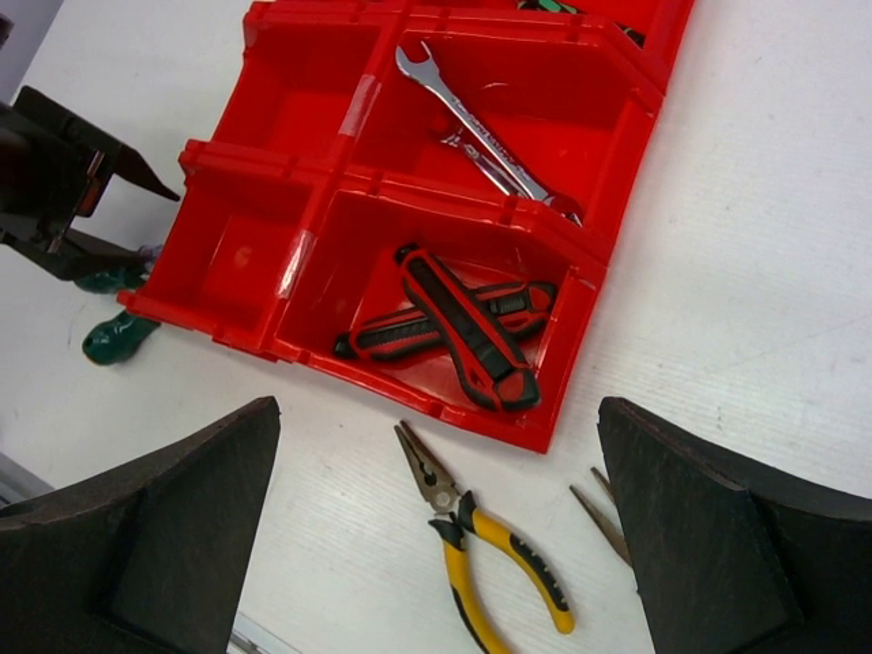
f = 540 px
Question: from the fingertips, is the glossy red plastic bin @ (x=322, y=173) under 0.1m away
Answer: no

